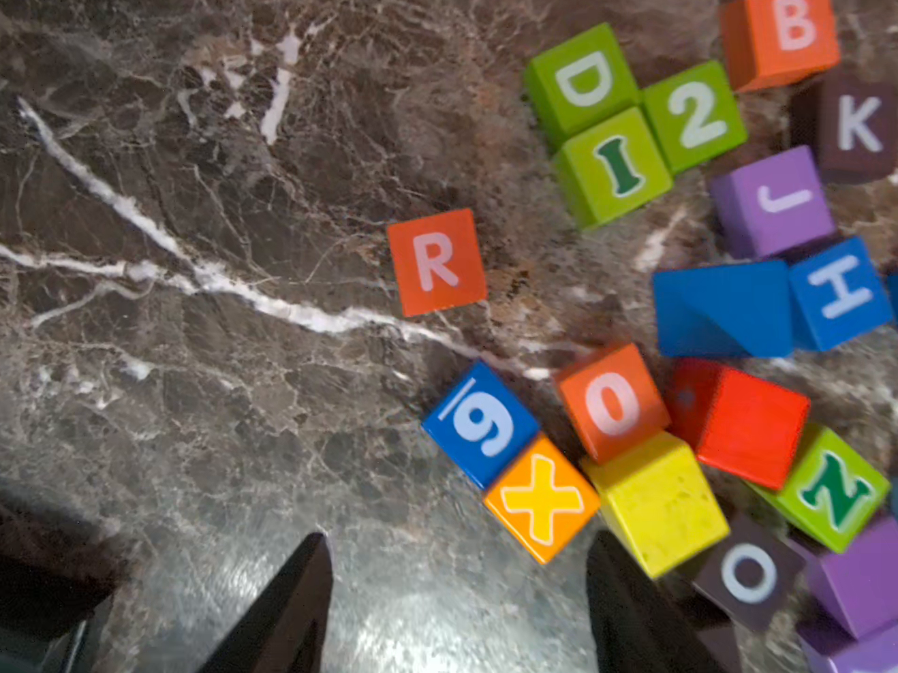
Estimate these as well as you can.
- width across the yellow block at x=655, y=501: 3.3 centimeters
- the tilted blue block at x=723, y=310 ↔ the yellow block at x=655, y=501 distance: 6.3 centimeters
